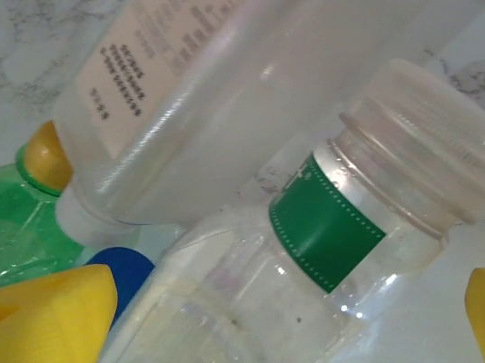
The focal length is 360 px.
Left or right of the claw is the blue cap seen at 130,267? Left for the blue cap seen at 130,267.
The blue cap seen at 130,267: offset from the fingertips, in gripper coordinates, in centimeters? Using the gripper's own axes, the move from the fingertips to the blue cap seen at 130,267 is 6.1 cm left, 2.6 cm down and 3.4 cm forward.
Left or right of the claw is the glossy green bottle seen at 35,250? Left for the glossy green bottle seen at 35,250.
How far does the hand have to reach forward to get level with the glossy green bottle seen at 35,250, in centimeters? Approx. 4.7 cm.
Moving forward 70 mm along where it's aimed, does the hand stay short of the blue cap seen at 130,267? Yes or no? No
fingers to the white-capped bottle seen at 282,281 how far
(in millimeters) Around 16 mm to the white-capped bottle seen at 282,281.
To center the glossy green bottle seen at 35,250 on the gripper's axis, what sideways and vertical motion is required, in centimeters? Aligning the claw with the glossy green bottle seen at 35,250 in the gripper frame takes 10.7 cm left and 2.9 cm down.
